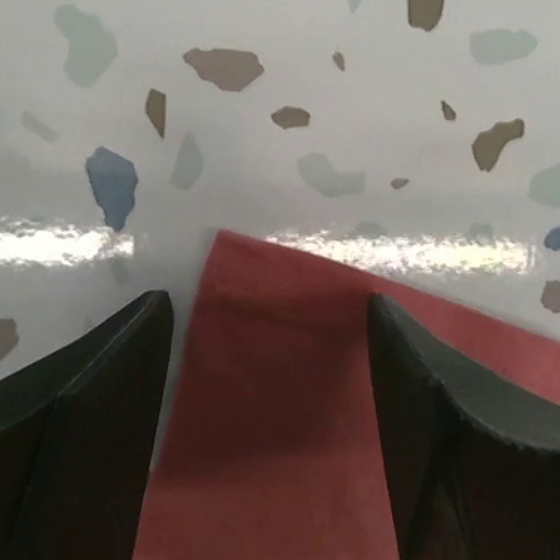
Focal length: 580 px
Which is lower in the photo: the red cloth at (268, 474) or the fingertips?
the red cloth at (268, 474)
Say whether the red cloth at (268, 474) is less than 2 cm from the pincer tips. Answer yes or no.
no
